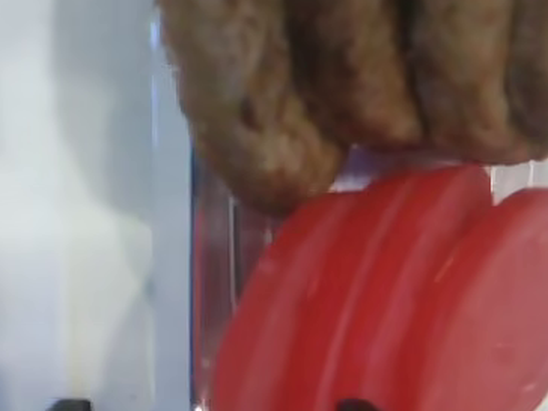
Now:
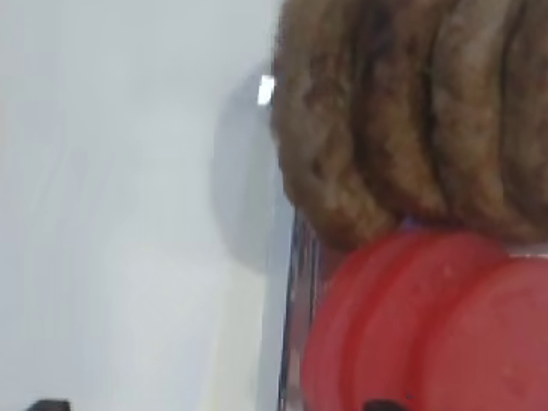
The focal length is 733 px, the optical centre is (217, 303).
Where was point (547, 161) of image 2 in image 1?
out of view
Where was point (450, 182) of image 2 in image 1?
[436, 101]
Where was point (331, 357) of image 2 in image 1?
[281, 383]
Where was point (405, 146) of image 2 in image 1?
[375, 53]
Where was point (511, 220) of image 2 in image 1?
[511, 145]
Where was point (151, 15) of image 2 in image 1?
out of view
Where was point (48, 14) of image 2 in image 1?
out of view
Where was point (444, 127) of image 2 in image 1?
[434, 16]
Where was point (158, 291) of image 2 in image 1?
out of view
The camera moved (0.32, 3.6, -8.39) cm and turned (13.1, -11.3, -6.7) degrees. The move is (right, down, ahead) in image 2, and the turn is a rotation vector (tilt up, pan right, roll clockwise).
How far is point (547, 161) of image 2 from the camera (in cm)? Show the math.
In image 1: out of view, so can't triangulate
Estimated depth ≈ 21.1 cm
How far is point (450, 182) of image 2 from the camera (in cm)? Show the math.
In image 1: (436, 101)
Lens distortion: small
Without the rotation = (436, 101) rotated by (-13.1, 11.3, 6.7) degrees = (609, 301)
Parallax in x = 609 - 450 = 159 px
Pixels from centre = 609 - 217 = 392 px
Depth = (focal length × move right - pixels from centre × move ahead) / parallax = (733 × 0.32 - 392 × (-8.39)) / 159 = (234.56 - (-3288.88)) / 159 = 3523.44 / 159 = 22.2 cm
